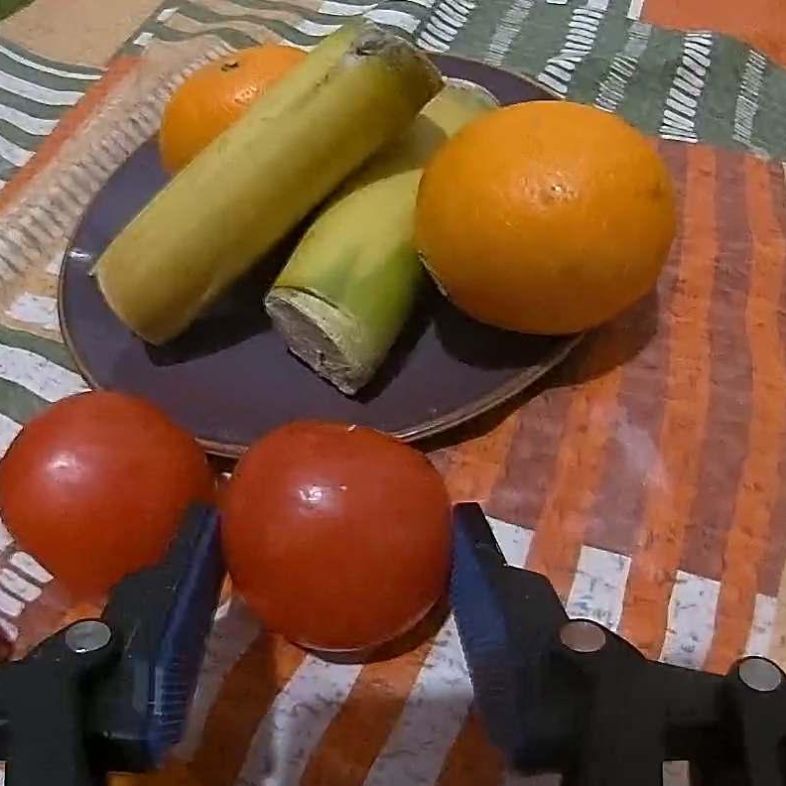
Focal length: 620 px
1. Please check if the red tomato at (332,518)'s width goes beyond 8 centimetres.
no
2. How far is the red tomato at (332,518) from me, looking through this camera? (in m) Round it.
0.10 metres
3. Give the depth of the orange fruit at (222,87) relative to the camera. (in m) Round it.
0.18 metres
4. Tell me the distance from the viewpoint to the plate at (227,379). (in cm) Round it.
18 centimetres
